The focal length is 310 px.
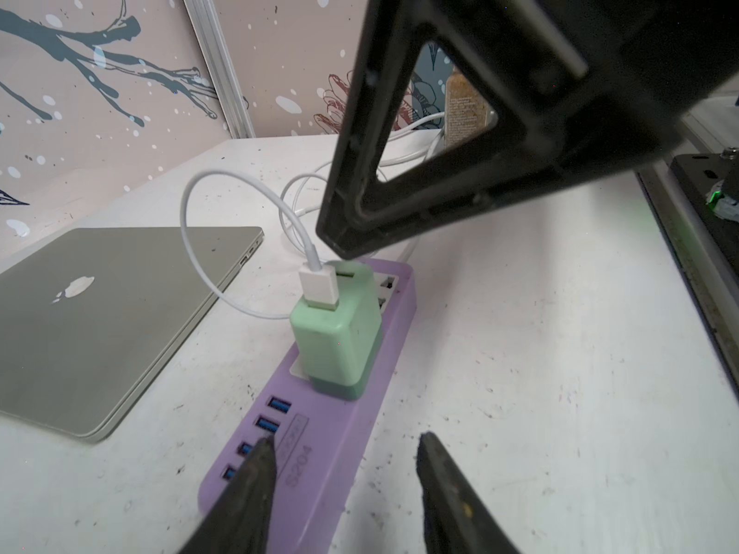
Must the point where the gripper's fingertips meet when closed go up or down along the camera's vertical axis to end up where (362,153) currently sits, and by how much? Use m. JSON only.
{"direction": "up", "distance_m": 0.080}

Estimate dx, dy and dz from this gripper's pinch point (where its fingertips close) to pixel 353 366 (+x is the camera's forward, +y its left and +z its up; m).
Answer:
(0.030, -0.001, 0.015)

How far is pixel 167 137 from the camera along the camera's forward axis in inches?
23.63

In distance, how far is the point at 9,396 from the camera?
183 mm

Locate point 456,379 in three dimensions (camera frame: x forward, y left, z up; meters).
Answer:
(0.177, -0.046, -0.053)

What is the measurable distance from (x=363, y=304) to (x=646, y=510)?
0.129 meters

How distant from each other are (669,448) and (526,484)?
0.062 metres

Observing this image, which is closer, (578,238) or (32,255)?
(578,238)

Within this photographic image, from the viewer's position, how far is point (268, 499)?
8.7 cm

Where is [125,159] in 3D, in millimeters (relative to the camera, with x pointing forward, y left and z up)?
(531, 452, 203)

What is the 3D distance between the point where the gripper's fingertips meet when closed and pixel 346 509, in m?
0.060

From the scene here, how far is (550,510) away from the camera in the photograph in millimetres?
131

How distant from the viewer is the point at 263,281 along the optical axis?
264mm

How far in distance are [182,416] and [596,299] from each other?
0.261 m

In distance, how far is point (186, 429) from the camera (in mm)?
170

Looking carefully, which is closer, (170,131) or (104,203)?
(104,203)

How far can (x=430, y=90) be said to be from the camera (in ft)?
1.832

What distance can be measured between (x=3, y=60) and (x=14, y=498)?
0.557 m

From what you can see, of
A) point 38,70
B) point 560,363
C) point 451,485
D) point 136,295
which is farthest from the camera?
point 38,70

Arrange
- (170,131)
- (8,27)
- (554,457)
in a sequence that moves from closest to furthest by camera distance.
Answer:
1. (554,457)
2. (8,27)
3. (170,131)

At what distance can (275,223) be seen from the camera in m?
0.342

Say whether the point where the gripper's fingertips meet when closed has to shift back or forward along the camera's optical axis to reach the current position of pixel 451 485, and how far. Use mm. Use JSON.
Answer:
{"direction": "back", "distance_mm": 21}

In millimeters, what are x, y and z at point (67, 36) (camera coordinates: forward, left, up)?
(441, 477, 355)

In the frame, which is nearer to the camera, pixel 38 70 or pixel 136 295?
pixel 136 295

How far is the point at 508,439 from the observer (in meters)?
0.152

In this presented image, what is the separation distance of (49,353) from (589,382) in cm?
35.0
